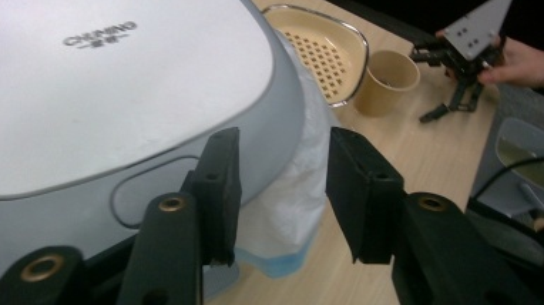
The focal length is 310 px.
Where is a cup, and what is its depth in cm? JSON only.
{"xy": [392, 77], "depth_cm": 45.4}
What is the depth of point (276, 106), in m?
0.160
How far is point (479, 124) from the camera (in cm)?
48.4
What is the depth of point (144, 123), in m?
0.142
